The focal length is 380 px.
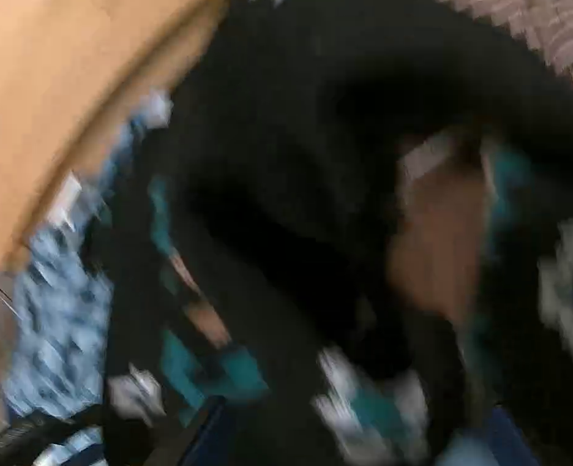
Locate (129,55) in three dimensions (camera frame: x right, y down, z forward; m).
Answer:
(-0.275, -0.307, 0.555)

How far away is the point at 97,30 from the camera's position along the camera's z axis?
49.9 cm

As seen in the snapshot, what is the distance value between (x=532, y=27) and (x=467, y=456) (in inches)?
9.76

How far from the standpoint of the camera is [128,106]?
2.029ft

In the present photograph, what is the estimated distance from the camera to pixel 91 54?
52.3cm

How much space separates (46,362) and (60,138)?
1.287 feet

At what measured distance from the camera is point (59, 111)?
0.565m

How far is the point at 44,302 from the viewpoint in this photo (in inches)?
18.95

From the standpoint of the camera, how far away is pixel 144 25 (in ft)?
1.728

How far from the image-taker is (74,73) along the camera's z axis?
53.4 centimetres

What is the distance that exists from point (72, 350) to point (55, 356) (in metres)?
0.038

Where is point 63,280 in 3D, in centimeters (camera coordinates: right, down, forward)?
(-32.7, 5.1, 47.8)

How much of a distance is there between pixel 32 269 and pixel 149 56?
1.314 feet

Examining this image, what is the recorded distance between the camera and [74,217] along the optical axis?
52.2 cm

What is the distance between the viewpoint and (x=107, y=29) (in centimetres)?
50.6

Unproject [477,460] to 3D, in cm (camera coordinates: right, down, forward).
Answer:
(9.4, 11.4, 14.9)
